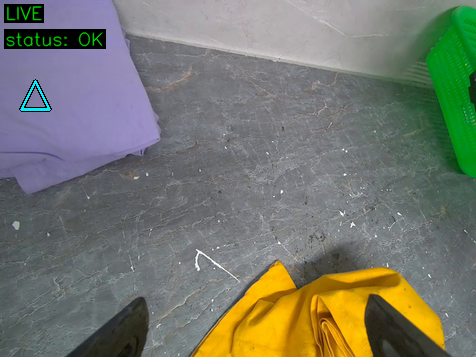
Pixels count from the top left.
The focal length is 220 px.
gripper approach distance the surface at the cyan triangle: 220 mm
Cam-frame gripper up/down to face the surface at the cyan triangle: up
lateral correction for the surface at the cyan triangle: left 268 mm
